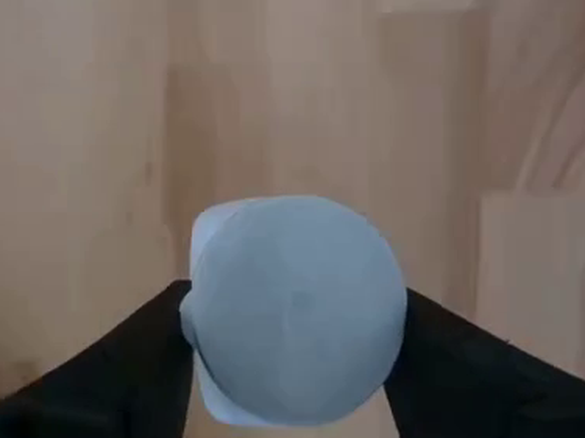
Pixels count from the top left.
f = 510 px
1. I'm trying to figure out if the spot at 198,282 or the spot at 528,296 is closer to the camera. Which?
The spot at 198,282.
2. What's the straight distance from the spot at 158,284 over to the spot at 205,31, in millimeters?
116 mm.
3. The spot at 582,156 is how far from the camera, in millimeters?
232 mm.
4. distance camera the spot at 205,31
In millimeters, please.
219 mm.
